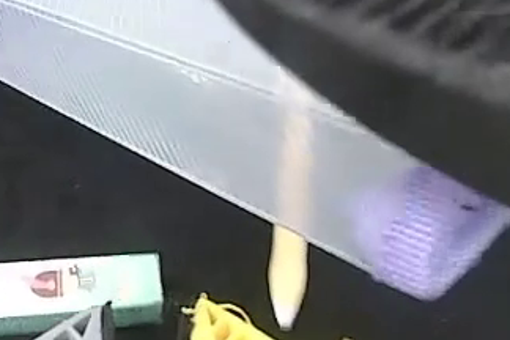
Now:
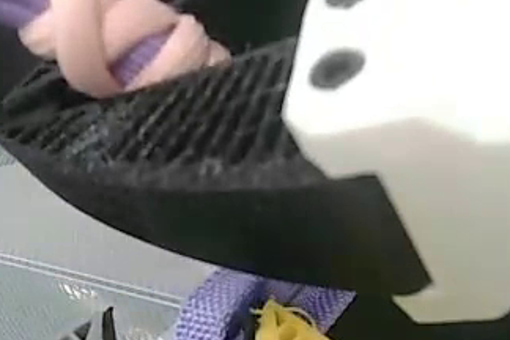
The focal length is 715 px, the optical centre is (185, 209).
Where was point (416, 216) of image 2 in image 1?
out of view
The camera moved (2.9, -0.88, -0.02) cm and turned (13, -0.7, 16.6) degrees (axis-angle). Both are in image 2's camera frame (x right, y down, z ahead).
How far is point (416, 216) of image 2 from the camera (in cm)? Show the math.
Same point in image 1: out of view, so can't triangulate
Depth ~ 6.5 cm
